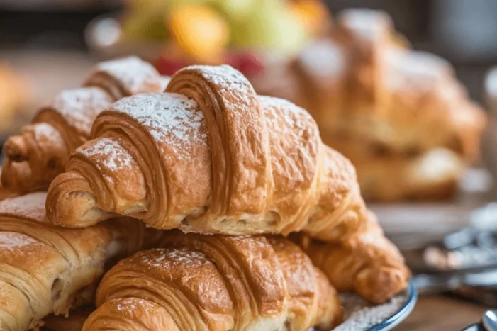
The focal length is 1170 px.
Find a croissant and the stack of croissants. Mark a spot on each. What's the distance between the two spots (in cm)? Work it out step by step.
Croissant: pixel (210, 164), depth ~ 53.2 cm
Stack of croissants: pixel (164, 225), depth ~ 53.2 cm
Offset in the image plane ~ 3.5 cm
Depth offset = 53.2 - 53.2 = 0.0 cm
Straight-line distance = sqrt(offset in the image plane**2 + depth offset**2) = sqrt(3.5**2 + 0.0**2) = 3.5 cm
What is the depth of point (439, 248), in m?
0.748
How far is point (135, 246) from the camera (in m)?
0.569
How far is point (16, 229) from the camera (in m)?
0.553
